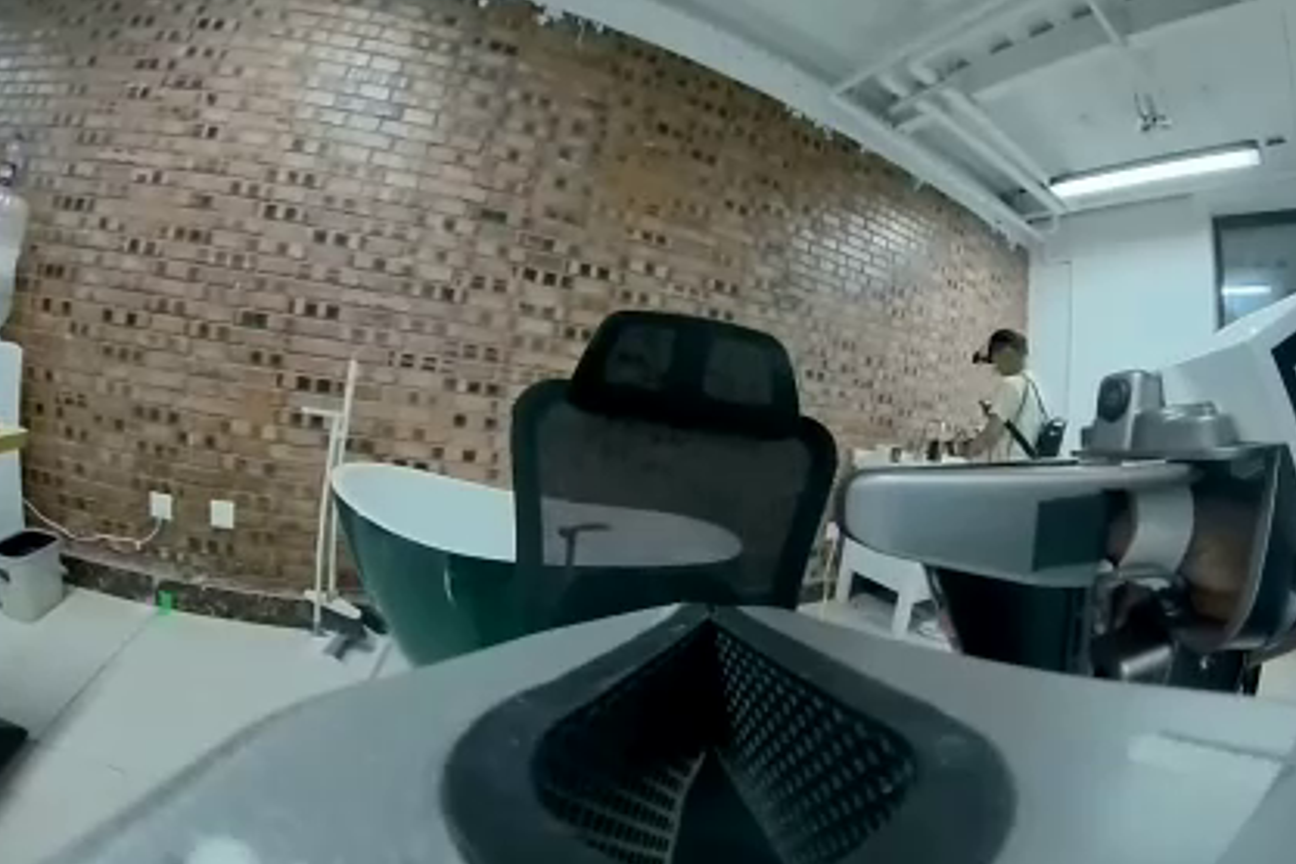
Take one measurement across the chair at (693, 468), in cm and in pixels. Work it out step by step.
Physical size ≈ 50.5 cm
Opposite edges: (514, 473), (834, 465)
Apparent size = √((834 − 514)² + (473 − 465)²) = 320 px
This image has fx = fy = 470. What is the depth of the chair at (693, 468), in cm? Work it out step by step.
Distance = focal length × physical size ÷ apparent size = 470 × 50.5 ÷ 320 = 74.2 cm
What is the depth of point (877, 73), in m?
1.84
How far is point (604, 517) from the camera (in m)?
0.68
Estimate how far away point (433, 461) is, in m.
1.46
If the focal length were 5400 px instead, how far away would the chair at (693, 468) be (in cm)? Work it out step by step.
Distance = focal length × physical size ÷ apparent size = 5400 × 50.5 ÷ 320 = 852.2 cm
